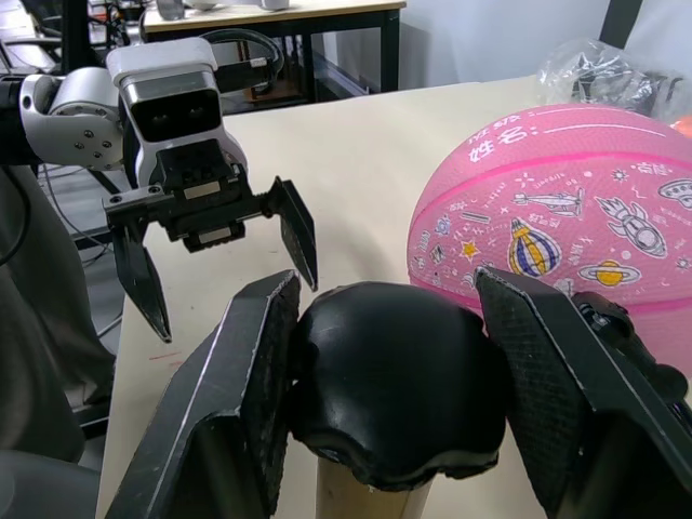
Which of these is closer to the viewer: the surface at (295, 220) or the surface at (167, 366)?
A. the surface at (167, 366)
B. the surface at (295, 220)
B.
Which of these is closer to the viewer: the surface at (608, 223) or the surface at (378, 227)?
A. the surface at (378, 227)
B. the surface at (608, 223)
B.
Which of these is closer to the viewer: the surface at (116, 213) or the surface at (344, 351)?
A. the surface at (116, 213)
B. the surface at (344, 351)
B.
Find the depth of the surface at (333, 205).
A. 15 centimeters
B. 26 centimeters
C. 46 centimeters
C.
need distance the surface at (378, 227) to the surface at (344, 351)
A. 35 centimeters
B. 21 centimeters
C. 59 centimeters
A.
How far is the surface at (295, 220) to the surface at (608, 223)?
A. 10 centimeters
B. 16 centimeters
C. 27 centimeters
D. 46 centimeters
B.
